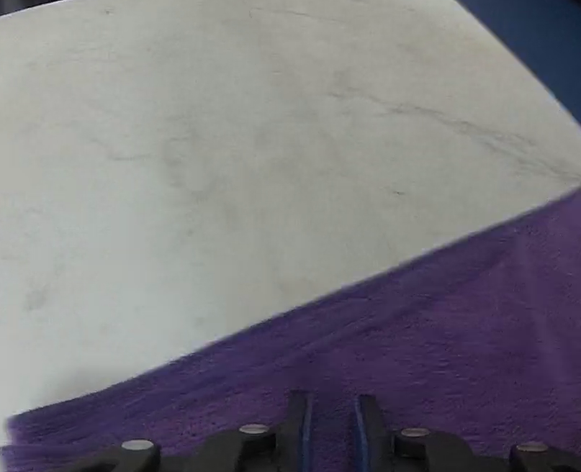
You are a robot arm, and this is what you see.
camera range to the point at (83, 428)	15.8 centimetres
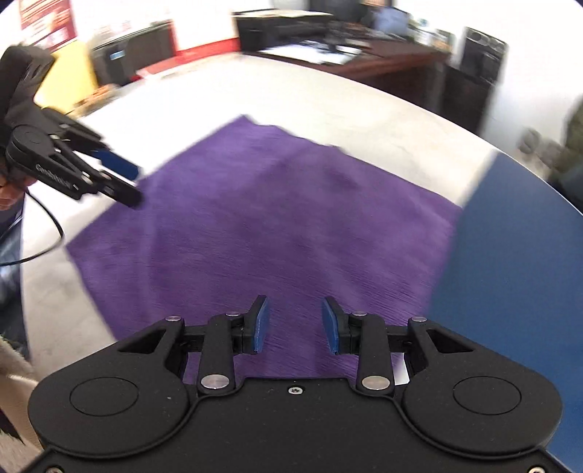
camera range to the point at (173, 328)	8.1 centimetres
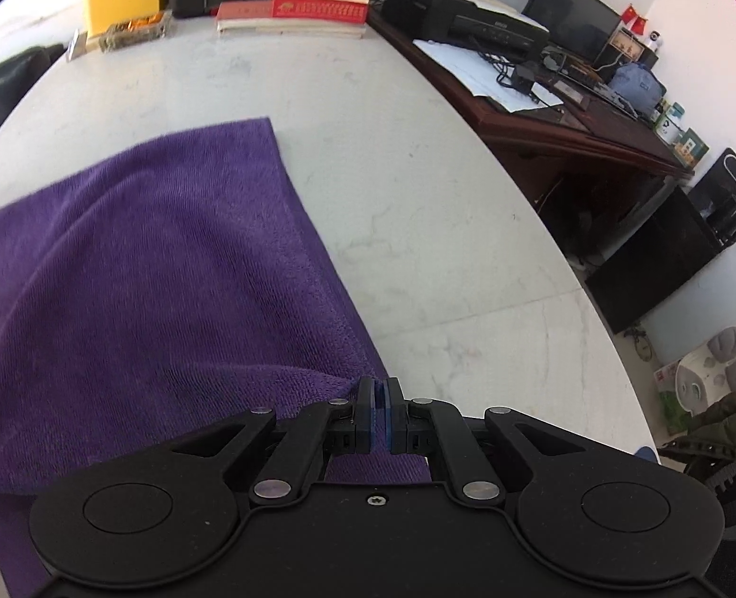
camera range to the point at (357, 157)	31.2 centimetres
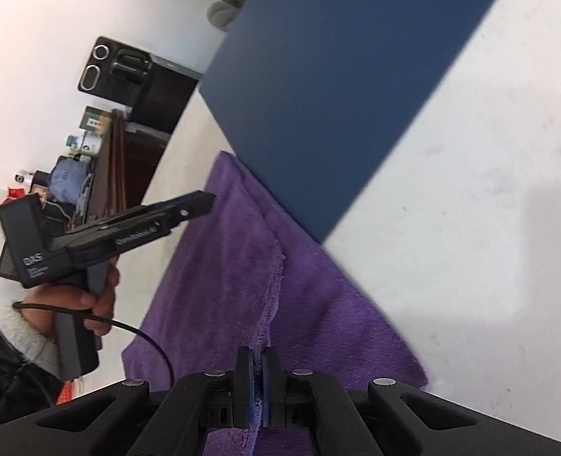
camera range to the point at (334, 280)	19.6 centimetres
